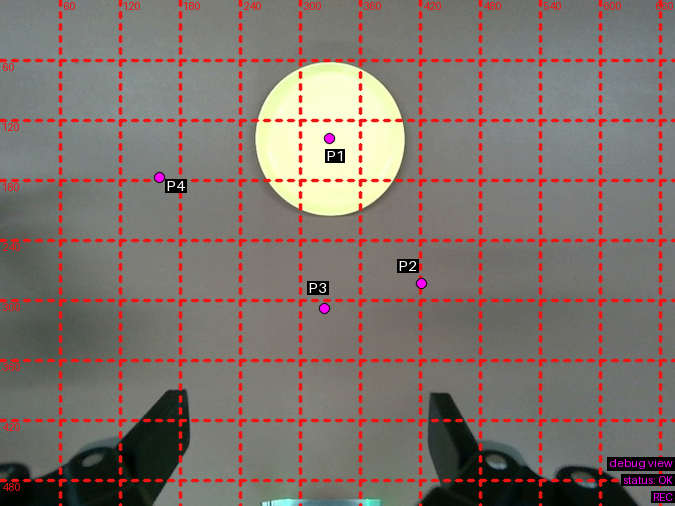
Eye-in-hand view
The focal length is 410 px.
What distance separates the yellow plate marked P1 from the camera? 0.514 m
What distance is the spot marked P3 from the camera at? 0.569 m
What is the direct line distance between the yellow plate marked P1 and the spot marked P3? 0.228 m
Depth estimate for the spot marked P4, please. 0.526 m
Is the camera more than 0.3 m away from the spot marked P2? yep
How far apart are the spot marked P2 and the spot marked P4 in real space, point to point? 0.374 m
